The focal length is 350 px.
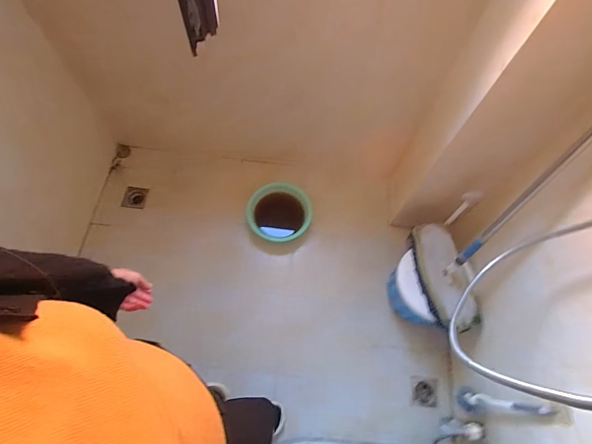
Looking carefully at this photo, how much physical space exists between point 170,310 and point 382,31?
128.3 centimetres

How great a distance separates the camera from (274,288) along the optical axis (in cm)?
150.7

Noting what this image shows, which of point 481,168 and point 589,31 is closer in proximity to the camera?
point 589,31

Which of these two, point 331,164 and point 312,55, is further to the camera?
point 331,164

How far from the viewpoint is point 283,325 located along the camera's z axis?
146.2 cm

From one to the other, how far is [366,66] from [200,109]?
72.3 cm

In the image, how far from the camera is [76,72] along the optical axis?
136.6 centimetres

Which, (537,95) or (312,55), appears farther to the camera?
(312,55)

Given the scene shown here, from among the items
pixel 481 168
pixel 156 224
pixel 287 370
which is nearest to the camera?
pixel 481 168

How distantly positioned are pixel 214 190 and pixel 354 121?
69.8 centimetres

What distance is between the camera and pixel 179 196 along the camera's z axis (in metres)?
1.628

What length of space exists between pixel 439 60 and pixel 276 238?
907mm

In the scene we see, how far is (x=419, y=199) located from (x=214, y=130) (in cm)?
95.2

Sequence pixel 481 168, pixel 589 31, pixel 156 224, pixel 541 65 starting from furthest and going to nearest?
pixel 156 224
pixel 481 168
pixel 541 65
pixel 589 31

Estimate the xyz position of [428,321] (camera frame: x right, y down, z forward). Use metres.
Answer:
(0.472, 0.354, 1.263)

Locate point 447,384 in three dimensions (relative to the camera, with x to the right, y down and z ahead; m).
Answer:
(0.595, 0.637, 1.391)

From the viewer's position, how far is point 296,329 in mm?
1463

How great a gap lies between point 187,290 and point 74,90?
3.020 ft

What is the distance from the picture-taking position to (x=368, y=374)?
4.658 feet

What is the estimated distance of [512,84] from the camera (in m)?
0.949

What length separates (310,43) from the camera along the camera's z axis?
1195 mm

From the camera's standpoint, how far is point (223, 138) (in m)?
1.642

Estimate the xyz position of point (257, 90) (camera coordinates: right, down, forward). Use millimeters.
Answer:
(-153, -526, 1425)
